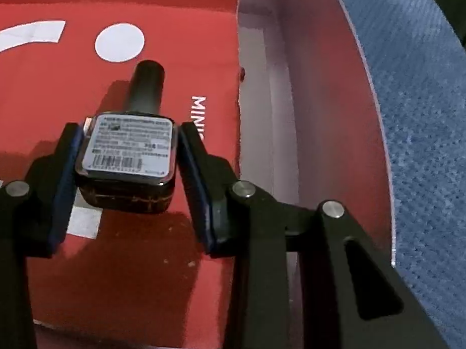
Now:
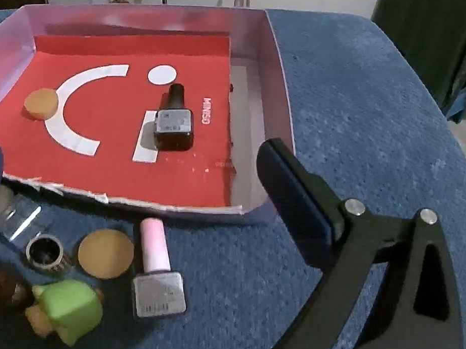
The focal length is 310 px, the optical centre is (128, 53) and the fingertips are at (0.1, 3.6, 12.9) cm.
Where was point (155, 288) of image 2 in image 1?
out of view
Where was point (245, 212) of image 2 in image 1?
out of view
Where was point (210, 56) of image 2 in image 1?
[206, 11]
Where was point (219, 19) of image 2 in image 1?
out of view
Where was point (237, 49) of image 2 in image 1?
out of view
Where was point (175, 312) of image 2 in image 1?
out of view
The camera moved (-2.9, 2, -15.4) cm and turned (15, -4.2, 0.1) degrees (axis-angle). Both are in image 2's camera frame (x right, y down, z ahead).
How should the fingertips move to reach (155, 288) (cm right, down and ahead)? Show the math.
Match in image 1: out of view, so can't triangulate
Depth ≈ 14.8 cm
Right of the camera ≈ 1.7 cm
Down from the camera ≈ 14.3 cm
Offset = (right, down, depth) - fingertips = (1.7, 14.3, 14.8) - (0.1, 3.6, 12.9) = (1.6, 10.7, 1.9) cm
Between the fingers? no
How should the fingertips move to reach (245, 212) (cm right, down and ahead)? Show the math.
Match in image 1: out of view, so can't triangulate
Depth ≈ 16.6 cm
Right of the camera ≈ 7.3 cm
Down from the camera ≈ 10.0 cm
Offset = (right, down, depth) - fingertips = (7.3, 10.0, 16.6) - (0.1, 3.6, 12.9) = (7.2, 6.4, 3.7) cm
Between the fingers? no
